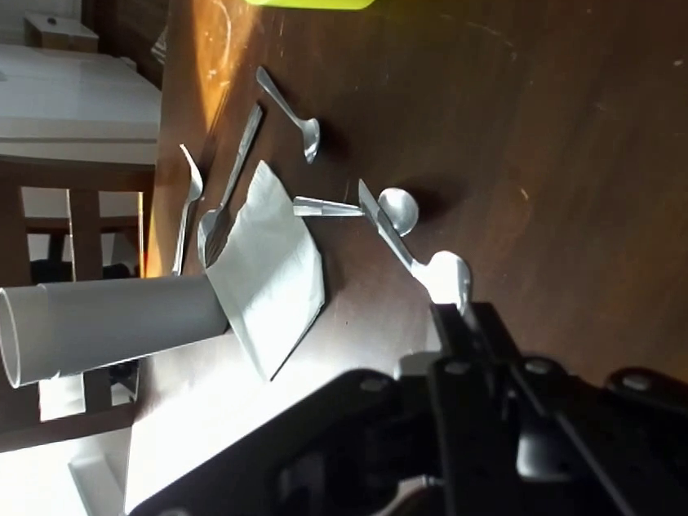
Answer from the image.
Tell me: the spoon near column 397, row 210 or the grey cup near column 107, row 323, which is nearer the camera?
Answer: The spoon
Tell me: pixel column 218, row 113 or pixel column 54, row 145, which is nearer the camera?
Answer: Pixel column 218, row 113
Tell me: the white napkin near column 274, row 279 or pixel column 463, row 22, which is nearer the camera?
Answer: Pixel column 463, row 22
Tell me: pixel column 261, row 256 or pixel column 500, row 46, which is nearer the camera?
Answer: Pixel column 500, row 46
